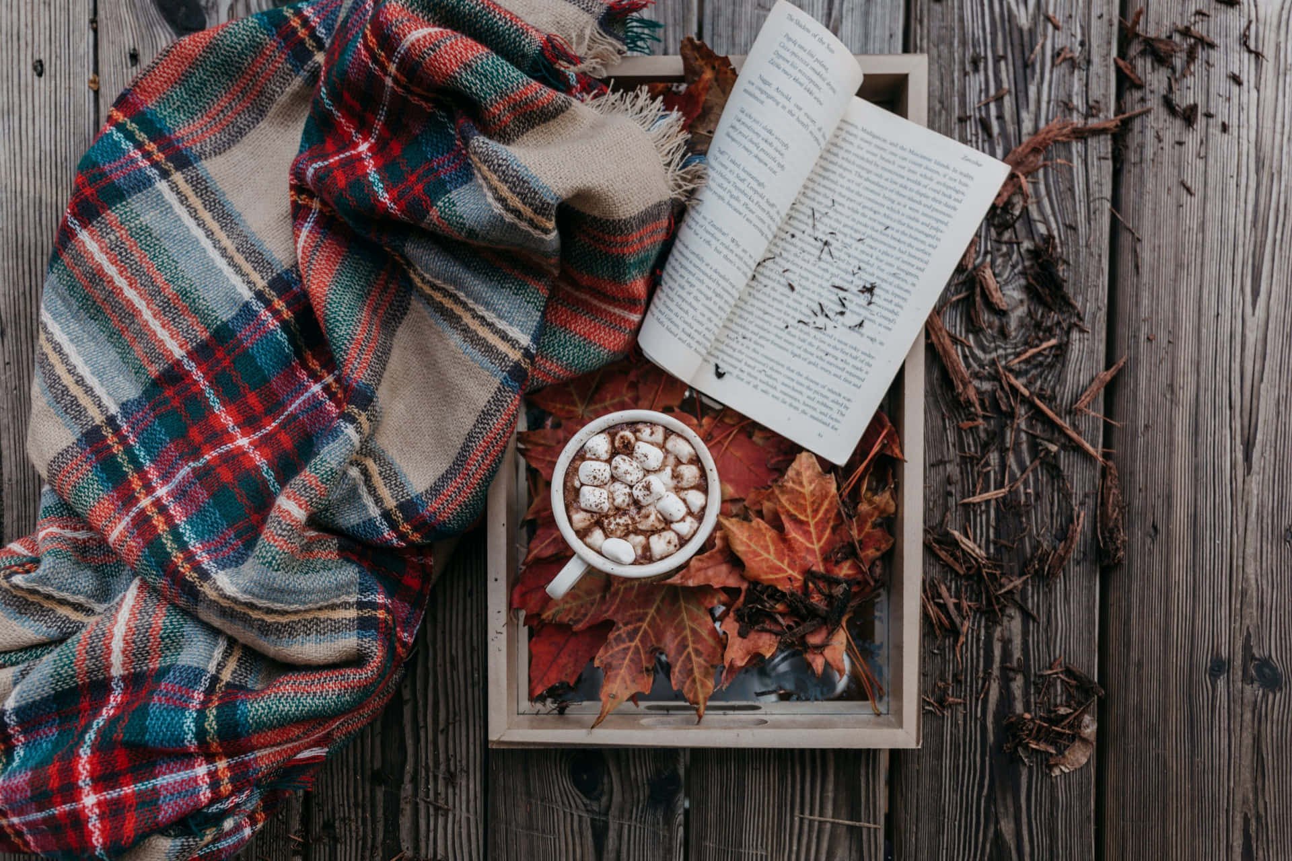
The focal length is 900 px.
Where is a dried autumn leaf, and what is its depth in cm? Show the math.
Position in the image: (650, 638)
Endpoints: (544, 616), (721, 653)
Size in the image = √((721 - 544)² + (653 - 616)²) = 181 px
Physical size ≈ 11.1 cm
Distance = focal length · physical size / size in the image = 900 · 11.1 / 181 = 55.2 cm
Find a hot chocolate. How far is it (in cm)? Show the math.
Position in the image: (636, 492)
Endpoints: (574, 529), (696, 456)
Size in the image = √((696 - 574)² + (529 - 456)²) = 142 px
Physical size ≈ 8.0 cm
Distance = focal length · physical size / size in the image = 900 · 8.0 / 142 = 50.7 cm
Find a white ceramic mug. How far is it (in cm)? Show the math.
Position in the image: (595, 557)
Endpoints: (552, 596), (690, 429)
Size in the image = √((690 - 552)² + (596 - 429)²) = 217 px
Physical size ≈ 12.0 cm
Distance = focal length · physical size / size in the image = 900 · 12.0 / 217 = 49.8 cm
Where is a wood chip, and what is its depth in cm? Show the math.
Position in the image: (1046, 141)
Endpoints: (994, 202), (1150, 107)
Size in the image = √((1150 - 994)² + (202 - 107)²) = 183 px
Physical size ≈ 12.2 cm
Distance = focal length · physical size / size in the image = 900 · 12.2 / 183 = 60.0 cm
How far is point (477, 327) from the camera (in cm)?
53.6
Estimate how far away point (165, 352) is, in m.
0.53
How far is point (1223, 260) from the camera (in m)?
0.61
